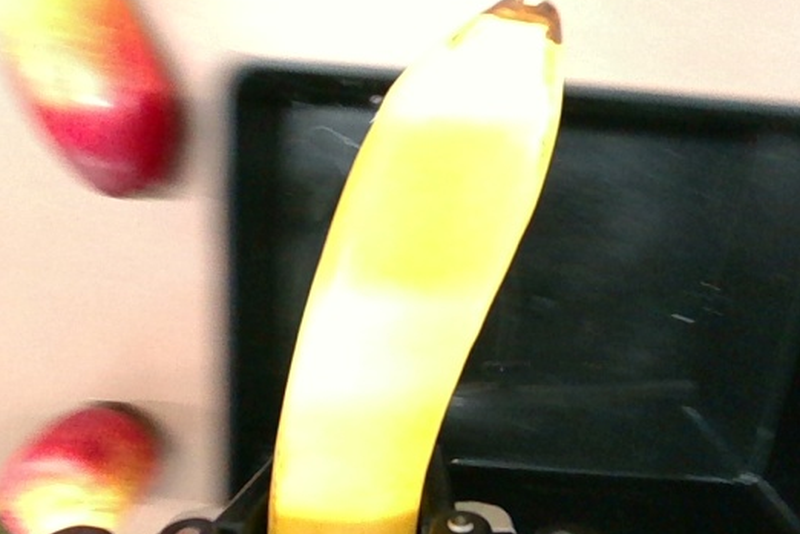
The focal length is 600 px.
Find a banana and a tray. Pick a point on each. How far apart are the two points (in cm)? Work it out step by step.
Banana: pixel (405, 324), depth: about 11.0 cm
Tray: pixel (664, 278), depth: about 33.9 cm
Offset in the image plane: about 15.3 cm
Depth offset = 33.9 - 11.0 = 22.9 cm
Total distance = sqrt(offset in the image plane^2 + depth offset^2) = sqrt(15.3^2 + 22.9^2) = 27.5 cm
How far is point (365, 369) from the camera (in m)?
0.11
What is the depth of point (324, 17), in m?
0.30
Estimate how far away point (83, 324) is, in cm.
35.0
